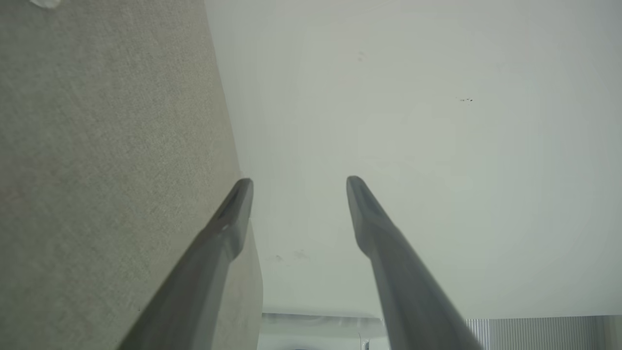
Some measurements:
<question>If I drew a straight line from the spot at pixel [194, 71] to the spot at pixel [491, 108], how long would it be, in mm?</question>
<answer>Straight line: 643 mm.</answer>
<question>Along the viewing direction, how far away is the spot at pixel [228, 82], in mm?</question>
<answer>I'd estimate 542 mm.</answer>
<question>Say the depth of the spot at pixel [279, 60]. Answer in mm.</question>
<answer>Maybe 516 mm.</answer>
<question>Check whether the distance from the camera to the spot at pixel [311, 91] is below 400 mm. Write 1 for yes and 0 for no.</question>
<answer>0</answer>
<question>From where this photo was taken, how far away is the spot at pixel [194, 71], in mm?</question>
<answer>254 mm, roughly.</answer>
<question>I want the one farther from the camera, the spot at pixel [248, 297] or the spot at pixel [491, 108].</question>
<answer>The spot at pixel [491, 108] is more distant.</answer>
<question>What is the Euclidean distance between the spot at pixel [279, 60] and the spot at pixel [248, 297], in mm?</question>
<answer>Straight line: 487 mm.</answer>
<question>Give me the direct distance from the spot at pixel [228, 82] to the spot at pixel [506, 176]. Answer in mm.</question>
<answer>Just about 768 mm.</answer>
